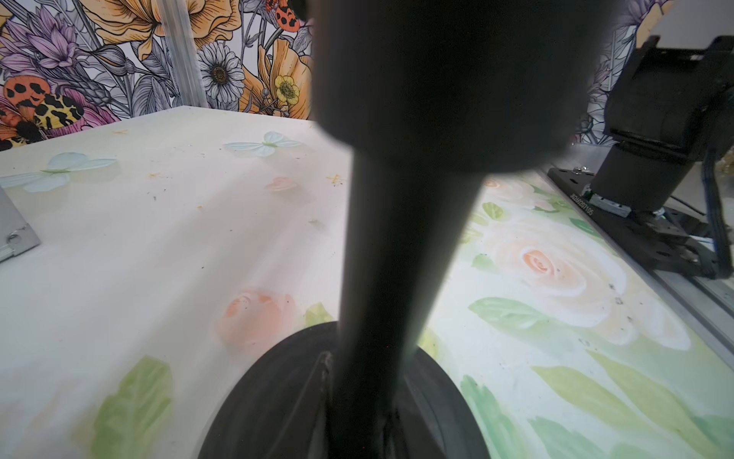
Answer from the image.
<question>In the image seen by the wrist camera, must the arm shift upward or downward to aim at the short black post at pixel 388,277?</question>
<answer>Up.</answer>
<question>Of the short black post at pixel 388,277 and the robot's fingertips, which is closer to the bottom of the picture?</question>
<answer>The robot's fingertips.</answer>
